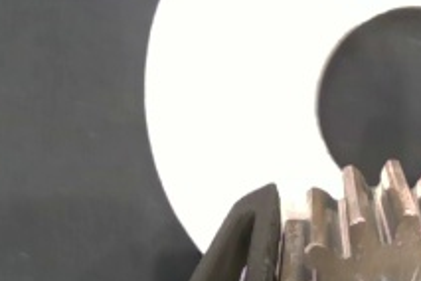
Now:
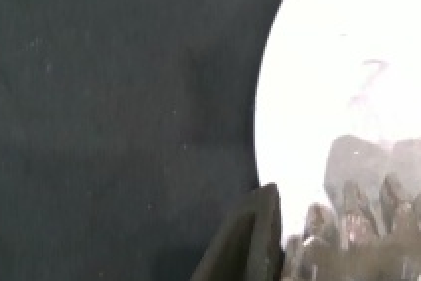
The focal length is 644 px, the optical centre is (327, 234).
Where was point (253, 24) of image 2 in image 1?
[144, 20]
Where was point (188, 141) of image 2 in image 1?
[94, 128]
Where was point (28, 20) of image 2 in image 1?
out of view
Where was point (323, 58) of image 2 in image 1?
[206, 46]
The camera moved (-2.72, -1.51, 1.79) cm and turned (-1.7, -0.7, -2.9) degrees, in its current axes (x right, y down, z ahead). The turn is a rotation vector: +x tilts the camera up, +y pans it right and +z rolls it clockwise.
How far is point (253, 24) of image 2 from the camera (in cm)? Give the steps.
Match in image 1: (144, 20)
Lens distortion: small
With the camera's turn undone = (144, 20) rotated by (1.7, 0.7, 2.9) degrees = (162, -10)
Shift in x = 162 − 253 = -91 px
Pixels from centre = 162 − 327 = -165 px
Depth = (focal length × move right − pixels from centre × move ahead) / shift = (644 × (-2.72) − (-165) × 1.79) / (-91) = (-1751.68 − (-295.35)) / (-91) = -1456.33 / (-91) = 16.0 cm
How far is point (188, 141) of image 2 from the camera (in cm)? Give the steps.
Match in image 1: (94, 128)
Lens distortion: small
With the camera's turn undone = (94, 128) rotated by (1.7, 0.7, 2.9) degrees = (108, 97)
Shift in x = 108 − 188 = -80 px
Pixels from centre = 108 − 327 = -219 px
Depth = (focal length × move right − pixels from centre × move ahead) / shift = (644 × (-2.72) − (-219) × 1.79) / (-80) = (-1751.68 − (-392.01)) / (-80) = -1359.67 / (-80) = 17.0 cm
